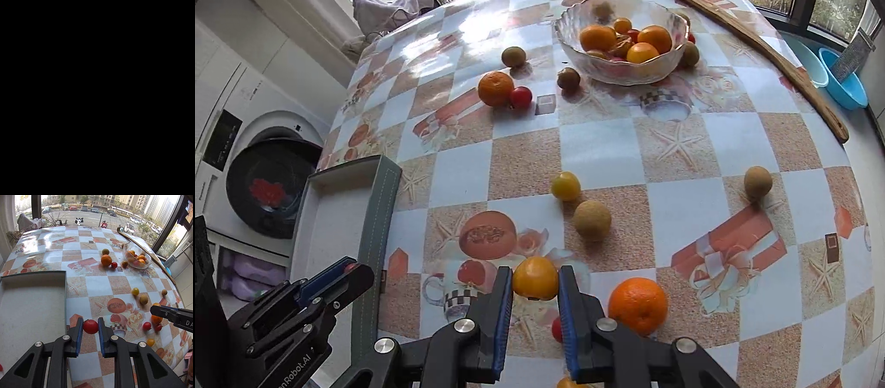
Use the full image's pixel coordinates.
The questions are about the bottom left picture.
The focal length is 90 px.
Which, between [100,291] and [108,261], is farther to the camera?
[108,261]

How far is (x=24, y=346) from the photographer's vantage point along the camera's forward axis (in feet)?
0.400

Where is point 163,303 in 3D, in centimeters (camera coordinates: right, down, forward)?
(24.7, 4.0, 27.0)

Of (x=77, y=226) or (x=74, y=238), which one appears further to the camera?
(x=77, y=226)

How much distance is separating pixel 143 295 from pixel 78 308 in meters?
0.178

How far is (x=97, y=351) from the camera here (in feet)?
0.530

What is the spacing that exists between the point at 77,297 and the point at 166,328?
30.2 centimetres

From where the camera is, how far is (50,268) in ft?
0.792

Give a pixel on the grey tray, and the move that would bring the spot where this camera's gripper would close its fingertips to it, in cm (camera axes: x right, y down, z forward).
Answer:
(30, 308), offset (-14.3, -0.5, 4.1)

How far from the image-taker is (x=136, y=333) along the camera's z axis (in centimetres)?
19.7

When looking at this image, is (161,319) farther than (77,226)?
No

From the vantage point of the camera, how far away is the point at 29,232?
0.332 m

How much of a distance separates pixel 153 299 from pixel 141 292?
0.179 ft

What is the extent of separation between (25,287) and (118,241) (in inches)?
17.59

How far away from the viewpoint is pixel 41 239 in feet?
1.037

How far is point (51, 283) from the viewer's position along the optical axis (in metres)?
0.213

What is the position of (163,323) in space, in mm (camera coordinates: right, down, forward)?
(224, 101, 228)

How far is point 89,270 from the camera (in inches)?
10.44
